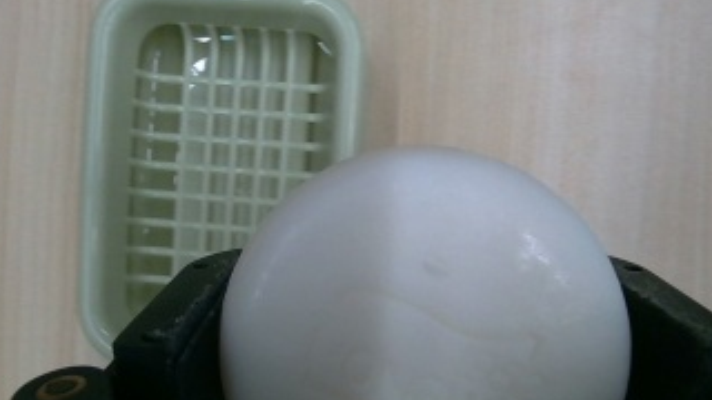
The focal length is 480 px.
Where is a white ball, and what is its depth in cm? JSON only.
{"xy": [423, 350], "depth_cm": 6.7}
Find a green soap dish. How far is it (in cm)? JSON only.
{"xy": [228, 63], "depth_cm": 16.2}
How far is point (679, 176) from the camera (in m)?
0.175
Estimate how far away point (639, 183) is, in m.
0.175
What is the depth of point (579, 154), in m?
0.175
